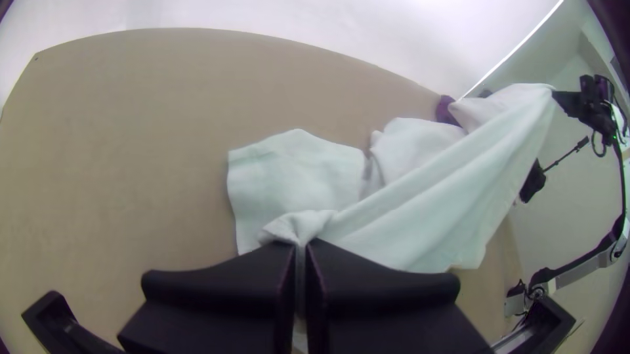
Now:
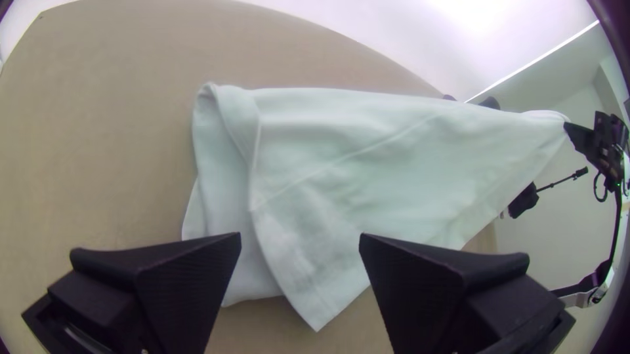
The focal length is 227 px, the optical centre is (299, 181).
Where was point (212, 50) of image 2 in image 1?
[220, 82]
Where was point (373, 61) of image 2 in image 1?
[370, 73]
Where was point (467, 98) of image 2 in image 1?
[464, 93]
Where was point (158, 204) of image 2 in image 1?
[191, 239]
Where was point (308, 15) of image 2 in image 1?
[301, 37]
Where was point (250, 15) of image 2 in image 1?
[249, 43]
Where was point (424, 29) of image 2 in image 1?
[411, 33]
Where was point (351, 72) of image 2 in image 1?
[353, 88]
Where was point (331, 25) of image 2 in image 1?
[323, 44]
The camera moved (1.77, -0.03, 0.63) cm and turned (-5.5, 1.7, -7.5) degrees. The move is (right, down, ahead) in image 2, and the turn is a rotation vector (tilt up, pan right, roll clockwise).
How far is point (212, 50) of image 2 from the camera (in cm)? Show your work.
In image 1: (220, 82)
Lens distortion: too large to triangulate
Depth by eye ≈ 21.8 cm
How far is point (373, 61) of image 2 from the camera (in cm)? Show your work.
In image 1: (370, 73)
Lens distortion: too large to triangulate
Depth by eye ≈ 39.7 cm
